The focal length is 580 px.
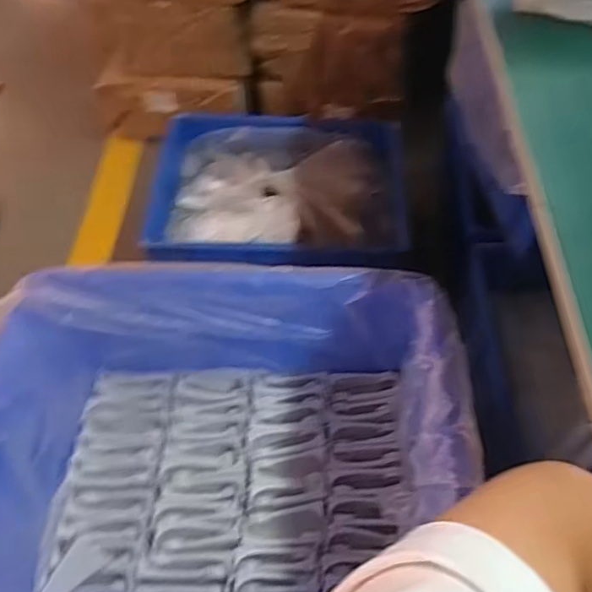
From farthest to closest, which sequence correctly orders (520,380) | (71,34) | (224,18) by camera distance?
1. (71,34)
2. (224,18)
3. (520,380)

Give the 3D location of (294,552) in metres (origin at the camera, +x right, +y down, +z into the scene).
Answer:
(0.001, 0.349, 0.794)

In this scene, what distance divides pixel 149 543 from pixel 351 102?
119.9 cm

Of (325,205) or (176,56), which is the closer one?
(325,205)

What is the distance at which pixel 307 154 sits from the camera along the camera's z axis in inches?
51.51

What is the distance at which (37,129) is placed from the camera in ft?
5.806

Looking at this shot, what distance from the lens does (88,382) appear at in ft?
2.924

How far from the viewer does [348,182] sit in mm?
1249

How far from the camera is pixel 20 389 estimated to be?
701mm

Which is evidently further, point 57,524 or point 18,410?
point 57,524

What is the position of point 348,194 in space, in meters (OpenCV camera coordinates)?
(0.117, -0.220, 1.239)

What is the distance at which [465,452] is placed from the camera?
0.600 m

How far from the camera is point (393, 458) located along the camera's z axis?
0.860m

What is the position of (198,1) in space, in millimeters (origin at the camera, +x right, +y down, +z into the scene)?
(-231, -717, 1414)

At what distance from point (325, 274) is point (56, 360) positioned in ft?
1.203

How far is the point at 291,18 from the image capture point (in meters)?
1.439

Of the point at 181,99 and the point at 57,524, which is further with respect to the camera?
the point at 181,99

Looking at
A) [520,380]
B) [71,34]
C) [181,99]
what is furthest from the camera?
[71,34]

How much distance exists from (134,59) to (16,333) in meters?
1.071

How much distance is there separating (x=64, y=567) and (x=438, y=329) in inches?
21.92

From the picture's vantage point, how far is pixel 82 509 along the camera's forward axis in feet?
2.731

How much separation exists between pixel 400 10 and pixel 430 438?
3.781ft

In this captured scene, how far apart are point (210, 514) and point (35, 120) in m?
1.411
